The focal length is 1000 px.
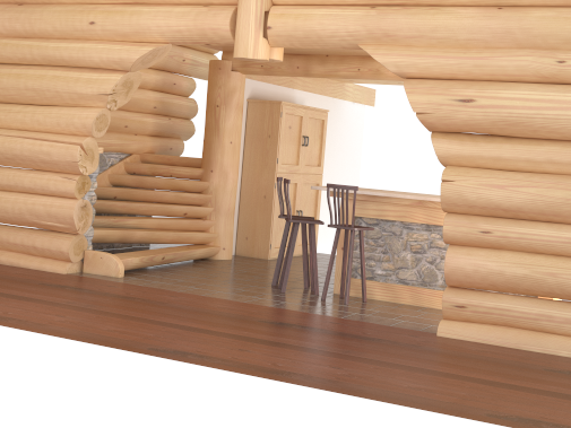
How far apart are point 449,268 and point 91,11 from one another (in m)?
5.12

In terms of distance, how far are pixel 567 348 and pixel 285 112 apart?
7026 millimetres

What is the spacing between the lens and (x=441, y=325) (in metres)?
9.74

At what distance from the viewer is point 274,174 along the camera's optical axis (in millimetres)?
15143

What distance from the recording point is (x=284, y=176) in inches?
606

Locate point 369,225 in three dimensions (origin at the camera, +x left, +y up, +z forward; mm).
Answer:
(-986, -130, 11959)

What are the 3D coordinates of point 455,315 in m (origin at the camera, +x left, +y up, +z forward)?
(-1.62, -0.97, 9.76)

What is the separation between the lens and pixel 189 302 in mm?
10413

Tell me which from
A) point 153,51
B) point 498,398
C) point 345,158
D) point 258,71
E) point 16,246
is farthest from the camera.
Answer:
point 345,158

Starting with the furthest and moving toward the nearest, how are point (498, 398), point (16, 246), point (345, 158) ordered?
point (345, 158) → point (16, 246) → point (498, 398)

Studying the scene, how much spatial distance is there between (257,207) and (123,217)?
2.39m

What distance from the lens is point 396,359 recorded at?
837 centimetres

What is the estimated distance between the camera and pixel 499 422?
6.60 metres

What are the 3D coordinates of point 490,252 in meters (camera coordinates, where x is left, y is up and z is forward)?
(-1.93, -0.36, 9.62)

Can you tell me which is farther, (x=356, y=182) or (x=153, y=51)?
(x=356, y=182)

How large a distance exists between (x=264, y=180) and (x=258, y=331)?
20.8ft

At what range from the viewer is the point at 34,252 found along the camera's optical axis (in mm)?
11916

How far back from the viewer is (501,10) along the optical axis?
955 centimetres

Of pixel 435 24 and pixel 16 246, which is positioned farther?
pixel 16 246

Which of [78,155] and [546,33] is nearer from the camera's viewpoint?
[546,33]

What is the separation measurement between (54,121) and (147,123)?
3.24 metres

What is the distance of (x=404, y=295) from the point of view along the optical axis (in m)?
11.7

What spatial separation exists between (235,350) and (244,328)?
1.07 m
